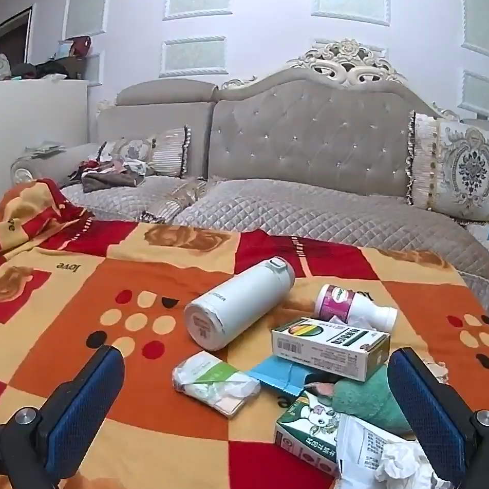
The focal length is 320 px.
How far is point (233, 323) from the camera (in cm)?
34.6
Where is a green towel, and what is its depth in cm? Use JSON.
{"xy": [370, 400], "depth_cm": 23.5}
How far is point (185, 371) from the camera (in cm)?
29.9
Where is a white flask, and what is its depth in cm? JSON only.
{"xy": [230, 307], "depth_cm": 34.9}
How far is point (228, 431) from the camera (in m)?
0.263
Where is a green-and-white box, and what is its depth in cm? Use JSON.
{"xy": [338, 349], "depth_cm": 24.7}
